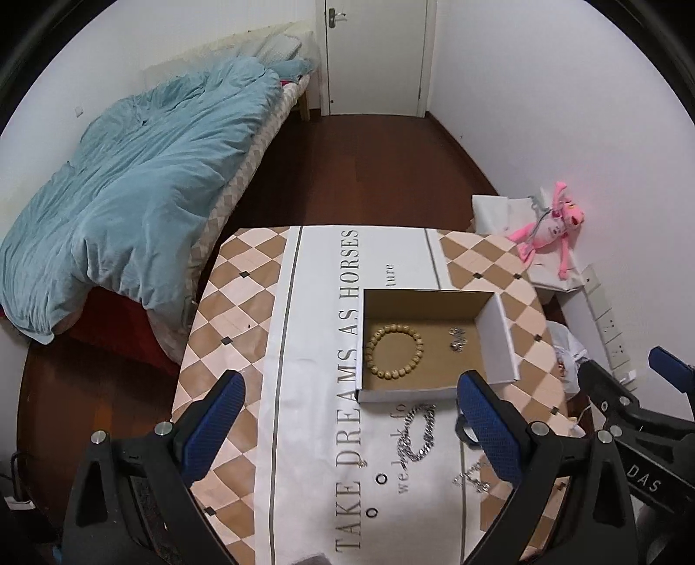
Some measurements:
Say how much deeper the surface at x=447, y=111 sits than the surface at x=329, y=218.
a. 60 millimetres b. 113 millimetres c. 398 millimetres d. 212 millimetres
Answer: c.
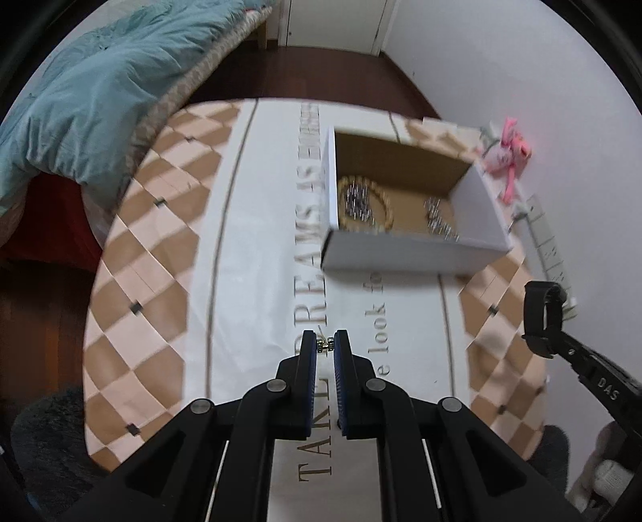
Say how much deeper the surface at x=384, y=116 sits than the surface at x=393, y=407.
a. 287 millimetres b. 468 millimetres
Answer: a.
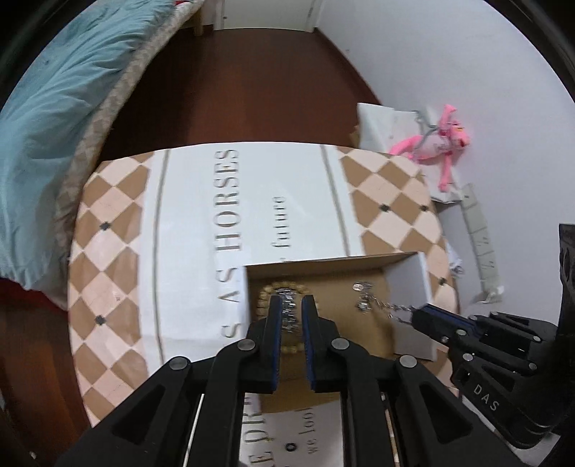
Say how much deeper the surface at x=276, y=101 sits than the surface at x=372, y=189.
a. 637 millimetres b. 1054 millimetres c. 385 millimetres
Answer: a.
